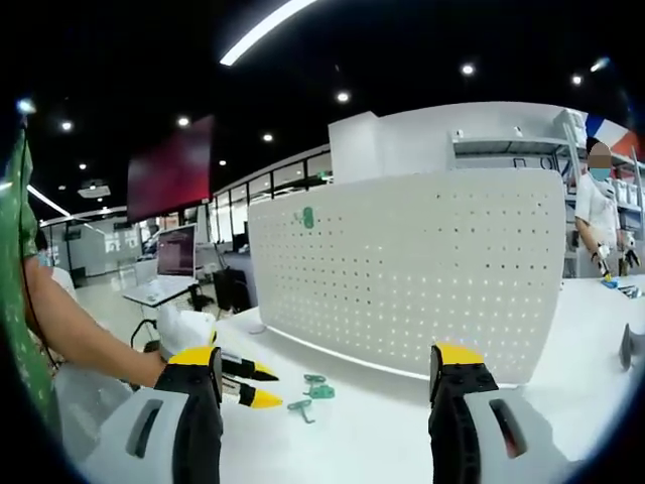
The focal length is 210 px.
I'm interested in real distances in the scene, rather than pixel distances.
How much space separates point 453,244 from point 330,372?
1.115 ft

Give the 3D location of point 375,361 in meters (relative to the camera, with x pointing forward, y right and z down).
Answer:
(0.391, 0.103, 0.232)

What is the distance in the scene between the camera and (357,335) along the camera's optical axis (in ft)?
1.342

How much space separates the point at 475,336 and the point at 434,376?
10.85 inches

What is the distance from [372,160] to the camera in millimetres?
2539

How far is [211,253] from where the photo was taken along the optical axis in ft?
14.476

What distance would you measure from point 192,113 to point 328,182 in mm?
2762

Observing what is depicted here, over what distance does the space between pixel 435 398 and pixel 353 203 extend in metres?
0.337

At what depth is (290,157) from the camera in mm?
4254

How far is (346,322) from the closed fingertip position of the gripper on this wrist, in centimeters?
30.9

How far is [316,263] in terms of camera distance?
444mm

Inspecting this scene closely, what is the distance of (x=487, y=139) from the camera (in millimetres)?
1405

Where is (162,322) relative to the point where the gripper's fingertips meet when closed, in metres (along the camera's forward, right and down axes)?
(0.052, -0.197, 0.027)

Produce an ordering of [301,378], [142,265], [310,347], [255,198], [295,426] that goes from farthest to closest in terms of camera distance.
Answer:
[255,198], [142,265], [310,347], [301,378], [295,426]

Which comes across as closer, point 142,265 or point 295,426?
point 295,426

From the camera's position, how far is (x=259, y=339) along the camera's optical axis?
0.542 metres

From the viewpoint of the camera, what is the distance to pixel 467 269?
26.7cm

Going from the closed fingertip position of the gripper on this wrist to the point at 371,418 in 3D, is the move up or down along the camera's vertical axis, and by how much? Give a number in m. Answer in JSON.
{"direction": "down", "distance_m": 0.214}

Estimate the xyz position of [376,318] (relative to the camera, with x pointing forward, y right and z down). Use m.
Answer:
(0.376, 0.094, 0.128)

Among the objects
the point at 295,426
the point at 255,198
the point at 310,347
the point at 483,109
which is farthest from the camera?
the point at 255,198

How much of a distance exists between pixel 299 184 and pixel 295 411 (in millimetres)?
4336

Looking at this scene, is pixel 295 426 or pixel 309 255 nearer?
pixel 295 426

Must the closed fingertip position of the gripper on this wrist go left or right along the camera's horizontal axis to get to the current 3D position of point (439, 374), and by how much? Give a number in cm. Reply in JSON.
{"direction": "right", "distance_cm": 4.0}

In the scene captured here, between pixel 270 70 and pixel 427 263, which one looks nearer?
pixel 427 263

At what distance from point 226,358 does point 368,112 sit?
3.095 meters

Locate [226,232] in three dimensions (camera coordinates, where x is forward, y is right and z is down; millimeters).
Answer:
(5373, -2723, -468)

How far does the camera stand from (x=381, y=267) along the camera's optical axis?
35.7 cm
